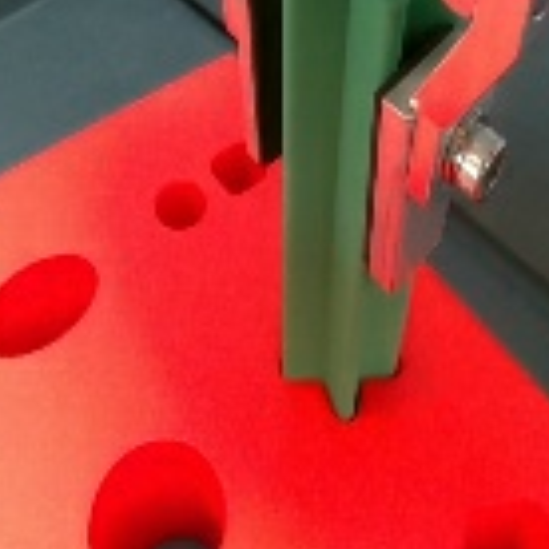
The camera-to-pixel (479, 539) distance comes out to 17 cm.
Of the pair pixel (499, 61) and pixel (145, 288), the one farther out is pixel (145, 288).
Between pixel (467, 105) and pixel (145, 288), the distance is 12 cm.
